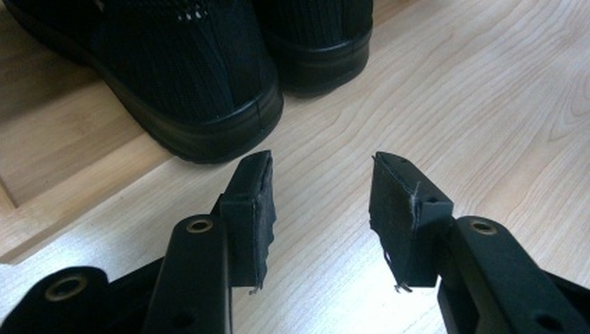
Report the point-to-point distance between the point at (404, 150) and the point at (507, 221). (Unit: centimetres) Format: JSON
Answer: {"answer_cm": 9.2}
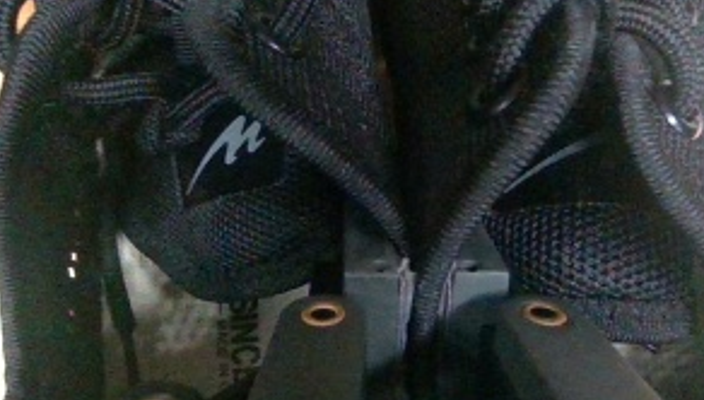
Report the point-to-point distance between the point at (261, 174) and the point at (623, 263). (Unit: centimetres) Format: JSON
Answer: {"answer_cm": 6.4}
